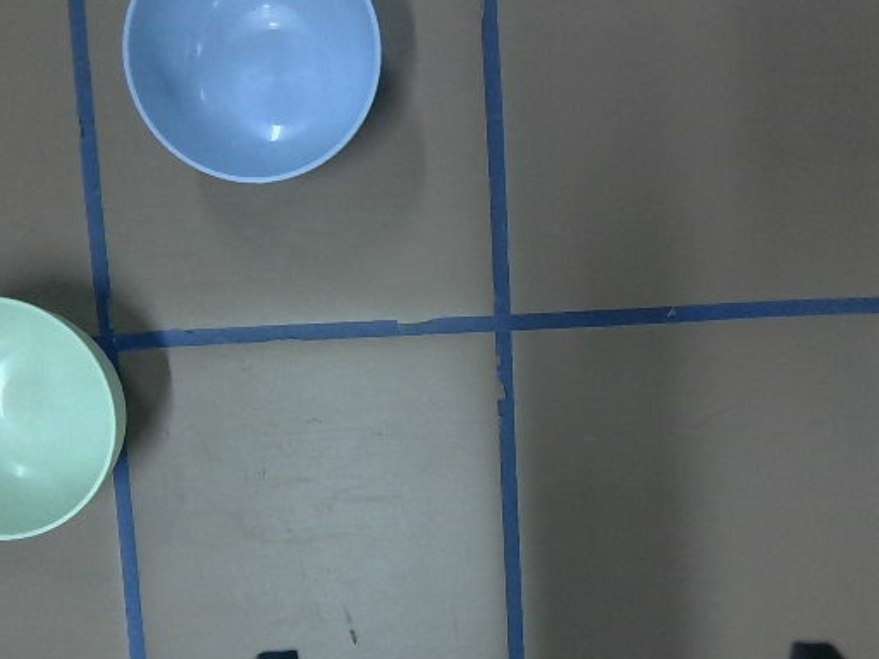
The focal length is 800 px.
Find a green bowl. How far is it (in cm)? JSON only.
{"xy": [23, 405], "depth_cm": 48.5}
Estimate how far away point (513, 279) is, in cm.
48.2
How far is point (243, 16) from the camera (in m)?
0.452
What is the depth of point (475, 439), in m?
0.493
